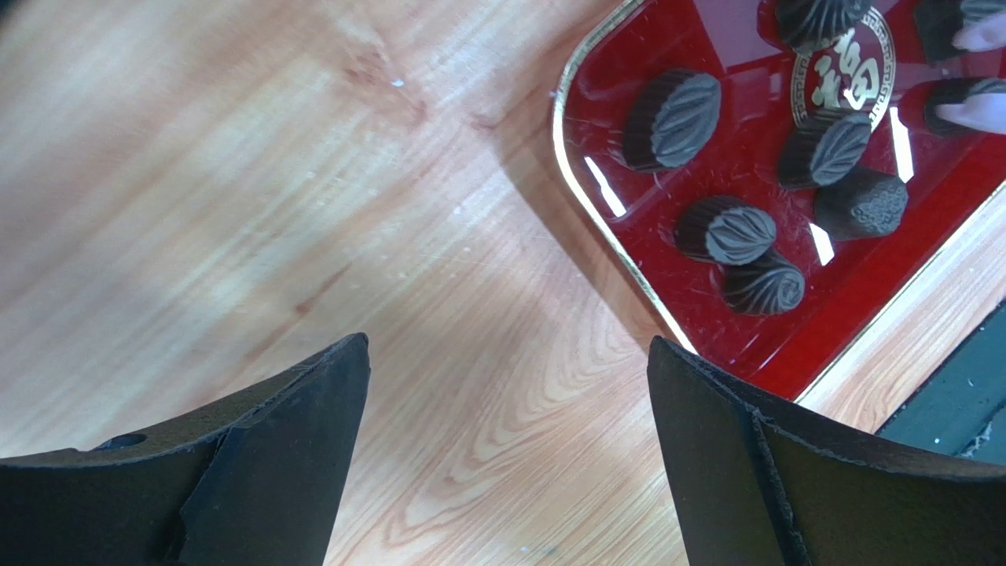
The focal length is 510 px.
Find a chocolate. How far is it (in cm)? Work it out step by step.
Location: (676, 111)
Endpoints: (655, 170), (690, 70)
Size in the image = √((690 − 655)² + (170 − 70)²) = 106 px
Actual size ≈ 3.2 cm
Depth = focal length × actual size ÷ size in the image = 510 × 3.2 ÷ 106 = 15.4 cm
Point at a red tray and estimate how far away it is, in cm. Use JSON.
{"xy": [710, 36], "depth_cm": 17.1}
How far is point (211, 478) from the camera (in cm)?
7.1
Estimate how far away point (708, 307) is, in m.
0.202
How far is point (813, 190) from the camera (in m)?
0.203
